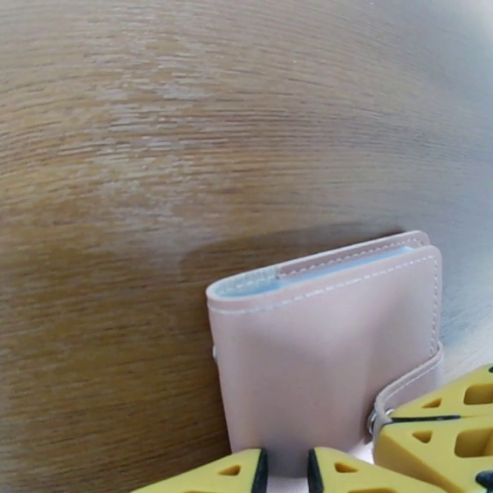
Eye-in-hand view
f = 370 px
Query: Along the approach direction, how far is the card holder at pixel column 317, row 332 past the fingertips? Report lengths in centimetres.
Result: 1.1
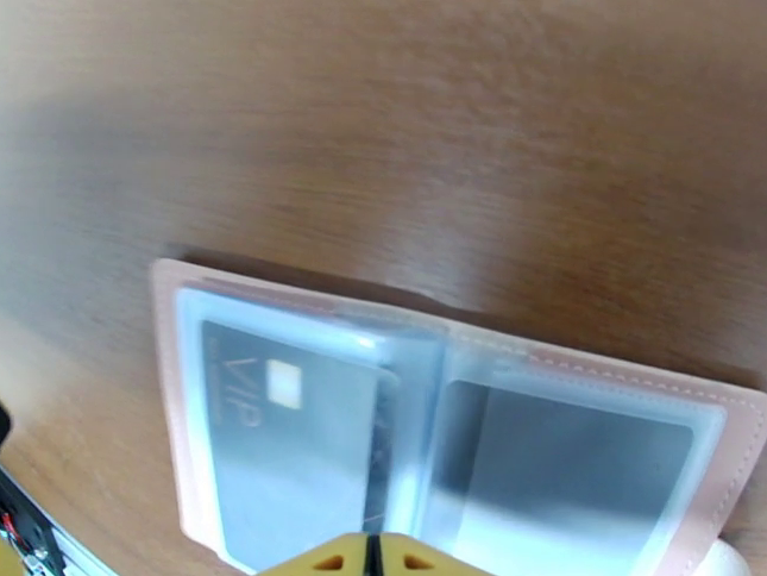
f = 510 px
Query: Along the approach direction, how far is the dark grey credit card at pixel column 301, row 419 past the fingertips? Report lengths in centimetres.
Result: 3.0
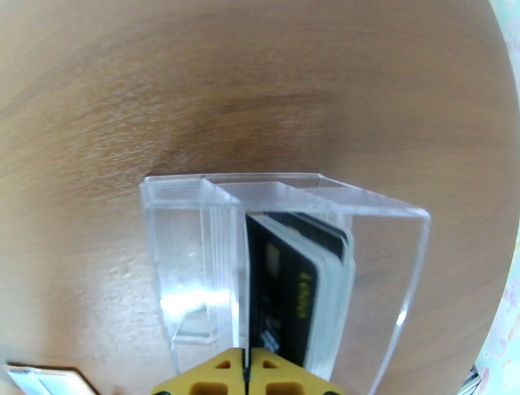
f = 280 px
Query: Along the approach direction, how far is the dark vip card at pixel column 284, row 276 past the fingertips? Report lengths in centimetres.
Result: 1.5
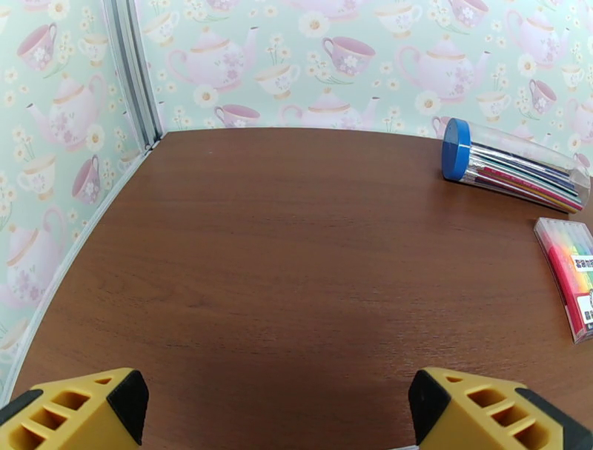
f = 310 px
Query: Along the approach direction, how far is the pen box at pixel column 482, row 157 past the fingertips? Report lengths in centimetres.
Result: 19.5
